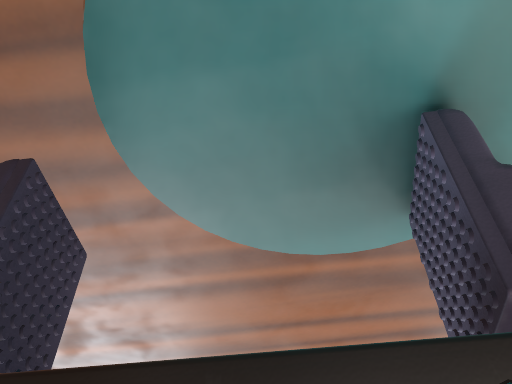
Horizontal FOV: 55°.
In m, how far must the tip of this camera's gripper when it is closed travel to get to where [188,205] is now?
0.01

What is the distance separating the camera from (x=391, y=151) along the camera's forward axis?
126 millimetres

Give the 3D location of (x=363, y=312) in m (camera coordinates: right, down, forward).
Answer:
(0.081, 0.090, 0.368)

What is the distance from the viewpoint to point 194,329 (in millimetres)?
367

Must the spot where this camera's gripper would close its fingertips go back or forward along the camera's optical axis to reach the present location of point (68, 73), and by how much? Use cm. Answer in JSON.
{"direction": "forward", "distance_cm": 9.3}

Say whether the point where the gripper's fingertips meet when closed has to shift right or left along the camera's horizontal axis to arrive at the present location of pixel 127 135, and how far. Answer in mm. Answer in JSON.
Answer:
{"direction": "left", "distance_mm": 25}

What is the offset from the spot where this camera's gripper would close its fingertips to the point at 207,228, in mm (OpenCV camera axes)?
(-8, 10, 8)

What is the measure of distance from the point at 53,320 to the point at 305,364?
82mm

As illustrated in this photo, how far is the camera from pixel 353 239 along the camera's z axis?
14.7 cm

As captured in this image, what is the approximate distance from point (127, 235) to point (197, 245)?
0.141 ft

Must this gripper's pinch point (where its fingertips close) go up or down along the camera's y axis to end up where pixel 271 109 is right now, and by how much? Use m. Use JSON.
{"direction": "up", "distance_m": 0.019}

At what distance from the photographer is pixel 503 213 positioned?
0.09 m

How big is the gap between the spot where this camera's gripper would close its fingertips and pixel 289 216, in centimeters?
1.9

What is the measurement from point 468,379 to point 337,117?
71mm

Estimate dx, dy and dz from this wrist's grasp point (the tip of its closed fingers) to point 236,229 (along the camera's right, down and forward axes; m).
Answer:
(0.000, 0.011, 0.010)

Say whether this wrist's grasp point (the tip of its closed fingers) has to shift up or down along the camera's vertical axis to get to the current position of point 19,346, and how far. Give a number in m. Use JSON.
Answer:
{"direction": "down", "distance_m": 0.034}

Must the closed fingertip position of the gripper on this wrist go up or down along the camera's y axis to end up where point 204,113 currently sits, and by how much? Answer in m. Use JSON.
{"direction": "up", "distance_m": 0.018}

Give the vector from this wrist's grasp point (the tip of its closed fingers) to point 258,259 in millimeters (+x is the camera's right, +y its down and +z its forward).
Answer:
(8, 44, 188)

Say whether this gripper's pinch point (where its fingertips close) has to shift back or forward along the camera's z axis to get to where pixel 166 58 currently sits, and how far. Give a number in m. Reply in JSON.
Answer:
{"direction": "back", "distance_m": 0.026}

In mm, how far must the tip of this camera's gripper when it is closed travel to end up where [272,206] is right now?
12
